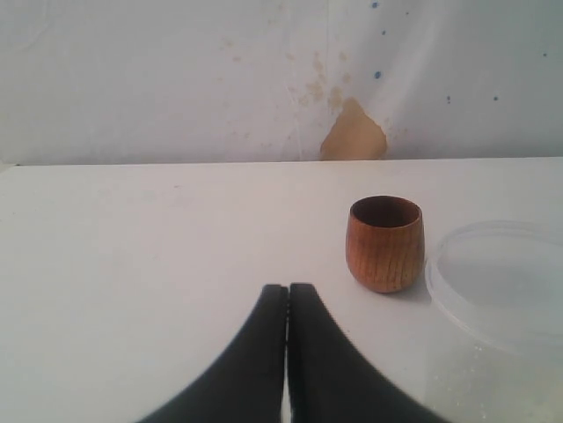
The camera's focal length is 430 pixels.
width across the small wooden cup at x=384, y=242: 7 centimeters
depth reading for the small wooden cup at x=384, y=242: 38 centimeters
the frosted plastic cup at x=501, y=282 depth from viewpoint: 42 centimeters
